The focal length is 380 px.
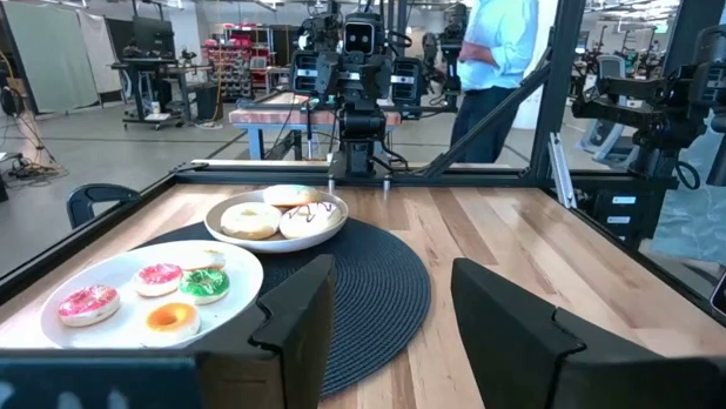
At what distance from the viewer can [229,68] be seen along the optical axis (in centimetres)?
455.6

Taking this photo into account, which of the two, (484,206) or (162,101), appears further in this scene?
(162,101)

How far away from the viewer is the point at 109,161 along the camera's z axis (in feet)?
11.30

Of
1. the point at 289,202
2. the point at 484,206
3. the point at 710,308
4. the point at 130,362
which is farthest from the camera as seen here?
the point at 484,206

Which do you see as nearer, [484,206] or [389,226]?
[389,226]

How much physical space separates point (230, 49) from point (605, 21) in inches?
160.19

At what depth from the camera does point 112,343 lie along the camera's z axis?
330mm

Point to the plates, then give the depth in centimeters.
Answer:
[330, 229], 48.7 centimeters

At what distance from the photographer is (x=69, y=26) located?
4276 mm

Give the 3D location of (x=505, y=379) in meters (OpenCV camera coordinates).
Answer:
(0.028, 0.034, 0.073)

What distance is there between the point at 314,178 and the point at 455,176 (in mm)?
280

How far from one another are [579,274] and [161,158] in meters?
3.77

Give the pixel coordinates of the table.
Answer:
[482,266]

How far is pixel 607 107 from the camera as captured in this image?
33.80 inches

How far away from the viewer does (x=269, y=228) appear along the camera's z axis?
20.20 inches

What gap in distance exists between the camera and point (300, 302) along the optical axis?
2.98 inches

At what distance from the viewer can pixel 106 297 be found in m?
0.37

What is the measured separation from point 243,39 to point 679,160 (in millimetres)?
4637

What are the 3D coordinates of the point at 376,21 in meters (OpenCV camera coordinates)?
(0.020, -0.267, 0.559)
